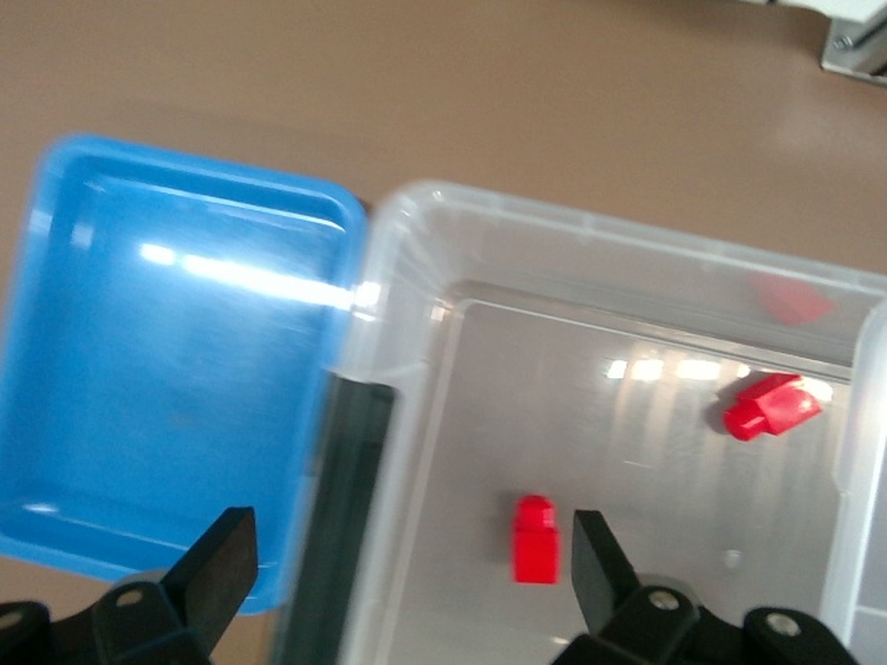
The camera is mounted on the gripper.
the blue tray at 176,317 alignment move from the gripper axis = 0.212 meters left / 0.055 meters up
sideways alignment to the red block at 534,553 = 0.071 meters right
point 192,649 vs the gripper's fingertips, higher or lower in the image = lower
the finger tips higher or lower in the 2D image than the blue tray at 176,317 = lower
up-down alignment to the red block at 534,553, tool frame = 0.110 meters down
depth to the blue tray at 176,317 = 0.437 meters
